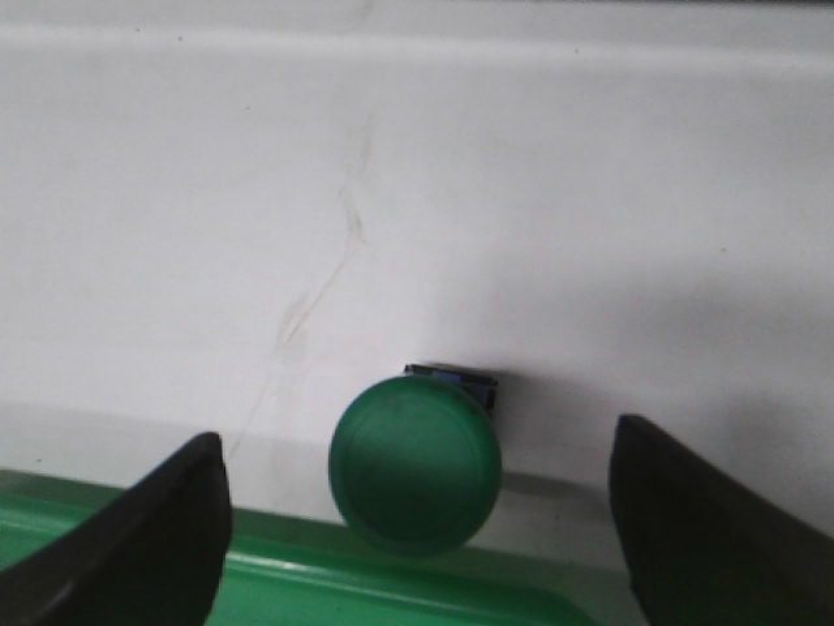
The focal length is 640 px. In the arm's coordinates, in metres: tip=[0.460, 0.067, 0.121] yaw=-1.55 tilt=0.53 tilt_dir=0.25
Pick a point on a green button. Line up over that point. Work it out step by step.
Green button: pixel (415, 455)
Going straight down, the gripper lands at: (444, 461)
Error right in the picture ≈ -0.006 m
Error up in the picture ≈ 0.001 m
Picture right, in the arm's axes = (cos(yaw), sin(yaw)) = (cos(-1.55), sin(-1.55)) = (0.021, -1.000)
Picture up, in the arm's axes = (-sin(yaw), cos(yaw)) = (1.000, 0.021)
Move = error right × picture right + error up × picture up = -0.006 × (0.021, -1.000) + 0.001 × (1.000, 0.021) = (0.001, 0.006) m
Goal = tip + move = (0.460, 0.067) + (0.001, 0.006) = (0.461, 0.073) m
Length of the move = √(0.001² + 0.006²) = 0.006 m
Lined up before moving (within 0.02 m)? 0.006 < 0.02, so yes
